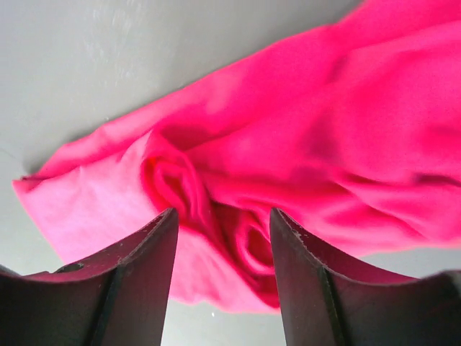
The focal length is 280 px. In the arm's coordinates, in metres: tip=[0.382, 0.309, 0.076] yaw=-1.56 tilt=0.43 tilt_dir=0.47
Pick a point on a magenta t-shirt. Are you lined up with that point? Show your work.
Magenta t-shirt: pixel (302, 137)
Where the gripper would land: (233, 187)
Gap right in the image ≈ 0.038 m
Gap up in the image ≈ 0.034 m
Image right, in the arm's axes = (cos(yaw), sin(yaw)) = (cos(-1.56), sin(-1.56)) = (0.011, -1.000)
Image up, in the arm's axes = (-sin(yaw), cos(yaw)) = (1.000, 0.011)
Move = gap right × image right + gap up × image up = 0.038 × (0.011, -1.000) + 0.034 × (1.000, 0.011) = (0.034, -0.038) m
Goal = tip + move = (0.382, 0.309) + (0.034, -0.038) = (0.416, 0.271) m
Distance to move = √(0.034² + (-0.038)²) = 0.051 m
Lined up (within 0.02 m)? 0.051 ≥ 0.02, so no
